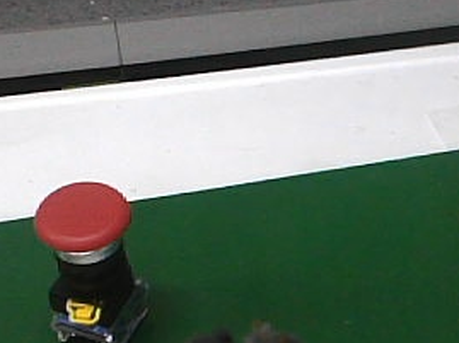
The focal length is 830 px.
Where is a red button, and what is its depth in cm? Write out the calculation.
Pixel: (86, 215)
Opposite edges: (34, 217), (130, 217)
Span in the image = 130 - 34 = 96 px
Actual span ~ 3.7 cm
Distance from the camera = focal length * actual span / span in the image = 830 * 3.7 / 96 = 32.0 cm
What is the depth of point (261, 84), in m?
0.61
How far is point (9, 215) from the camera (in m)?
0.53
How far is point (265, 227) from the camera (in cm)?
42.3
